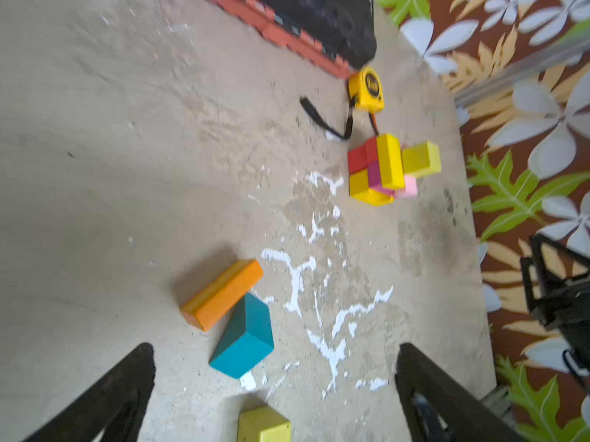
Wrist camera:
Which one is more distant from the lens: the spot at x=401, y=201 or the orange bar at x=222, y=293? the spot at x=401, y=201
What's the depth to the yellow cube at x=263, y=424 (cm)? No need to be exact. 18 centimeters
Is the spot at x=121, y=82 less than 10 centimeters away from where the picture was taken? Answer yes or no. no
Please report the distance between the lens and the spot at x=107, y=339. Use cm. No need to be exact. 14 centimeters
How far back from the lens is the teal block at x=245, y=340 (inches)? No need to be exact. 7 inches
